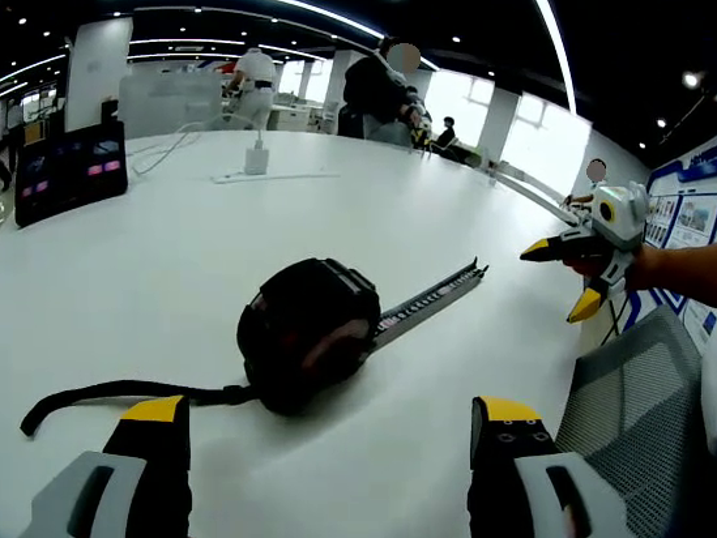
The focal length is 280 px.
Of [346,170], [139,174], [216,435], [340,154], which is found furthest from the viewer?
[340,154]

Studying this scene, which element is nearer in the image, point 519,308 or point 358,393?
point 358,393

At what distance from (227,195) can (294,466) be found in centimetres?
39.5

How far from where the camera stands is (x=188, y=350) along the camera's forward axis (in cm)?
16.5

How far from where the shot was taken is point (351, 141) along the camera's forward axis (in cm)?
120.0

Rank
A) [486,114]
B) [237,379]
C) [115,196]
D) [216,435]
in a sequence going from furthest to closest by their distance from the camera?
[486,114]
[115,196]
[237,379]
[216,435]

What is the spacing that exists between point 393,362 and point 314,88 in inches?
269.74

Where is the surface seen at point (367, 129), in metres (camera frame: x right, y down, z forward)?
(0.061, -0.787, 1.423)

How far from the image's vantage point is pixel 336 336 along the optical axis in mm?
134

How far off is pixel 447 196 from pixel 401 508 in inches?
29.56

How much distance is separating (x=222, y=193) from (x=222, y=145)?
0.409 m

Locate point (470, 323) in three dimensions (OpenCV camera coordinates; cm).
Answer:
(12.4, 5.9, 28.2)

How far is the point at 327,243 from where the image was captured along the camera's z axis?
0.341m

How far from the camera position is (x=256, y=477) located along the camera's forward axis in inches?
4.39

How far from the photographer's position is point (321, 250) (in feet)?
1.069

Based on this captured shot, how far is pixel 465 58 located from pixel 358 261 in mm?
5743

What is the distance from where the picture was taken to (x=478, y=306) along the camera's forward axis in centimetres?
31.5

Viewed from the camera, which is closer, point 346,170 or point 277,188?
point 277,188

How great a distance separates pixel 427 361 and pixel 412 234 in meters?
0.254

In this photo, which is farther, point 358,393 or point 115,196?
point 115,196

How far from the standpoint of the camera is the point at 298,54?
16.249 ft

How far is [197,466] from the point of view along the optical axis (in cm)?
10.3

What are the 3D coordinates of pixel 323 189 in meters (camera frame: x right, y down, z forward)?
(-0.066, -0.150, 0.506)
